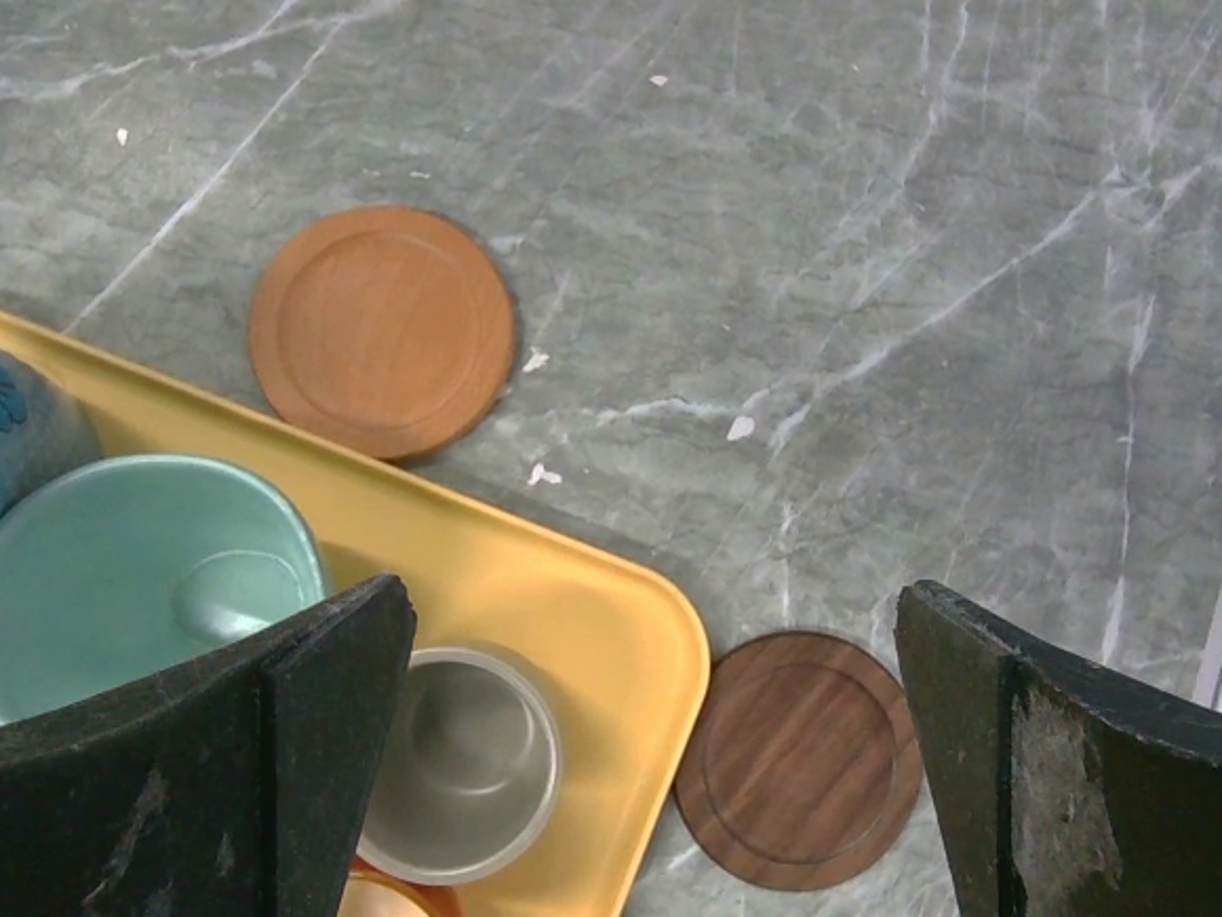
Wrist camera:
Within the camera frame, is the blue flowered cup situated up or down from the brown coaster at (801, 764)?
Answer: Up
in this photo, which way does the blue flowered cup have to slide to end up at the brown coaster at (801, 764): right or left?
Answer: Right
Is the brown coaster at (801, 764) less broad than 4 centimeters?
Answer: No
